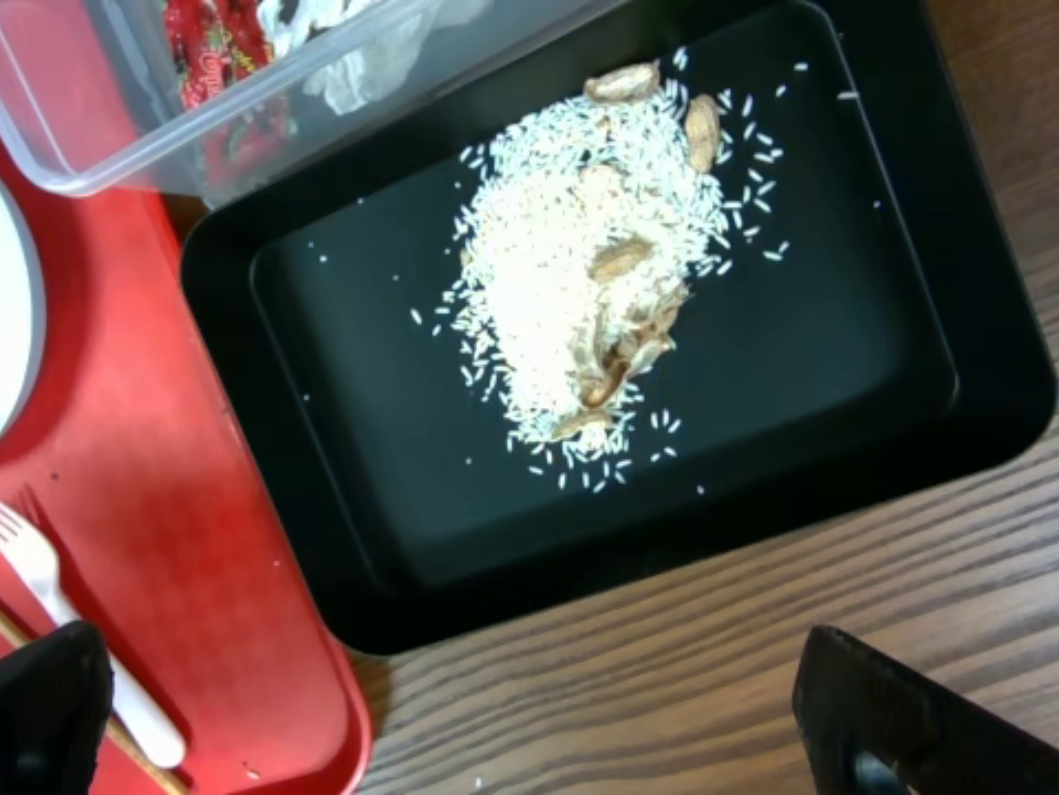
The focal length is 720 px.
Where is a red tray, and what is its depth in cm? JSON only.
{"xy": [122, 449], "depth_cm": 33.4}
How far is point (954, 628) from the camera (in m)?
0.277
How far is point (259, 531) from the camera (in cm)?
32.7
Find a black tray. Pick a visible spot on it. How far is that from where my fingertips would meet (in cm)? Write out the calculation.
Where the fingertips would meet: pixel (450, 659), depth ~ 9.5 cm
Black tray: pixel (852, 383), depth ~ 27.1 cm
Ahead = object depth - fingertip depth = 27.1 - 9.5 = 17.6 cm
Right of the fingertips ~ 15.3 cm
Down from the fingertips ~ -4.0 cm
Total distance = sqrt(ahead**2 + right**2 + down**2) = sqrt(17.6**2 + 15.3**2 + (-4.0)**2) = 23.7 cm
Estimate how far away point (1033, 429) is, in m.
0.235
